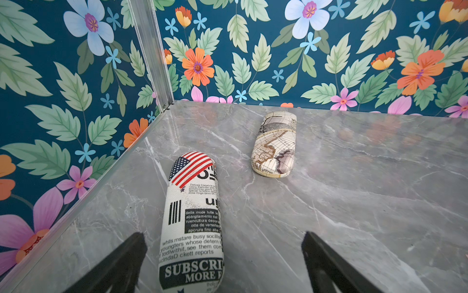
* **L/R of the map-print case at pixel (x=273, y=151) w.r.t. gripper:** Right.
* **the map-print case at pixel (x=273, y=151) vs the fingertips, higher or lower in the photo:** Higher.
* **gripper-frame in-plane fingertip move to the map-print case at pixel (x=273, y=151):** Right 0.068 m, down 0.024 m.
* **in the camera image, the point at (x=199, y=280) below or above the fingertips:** Below.
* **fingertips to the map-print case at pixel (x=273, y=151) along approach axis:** 0.144 m.
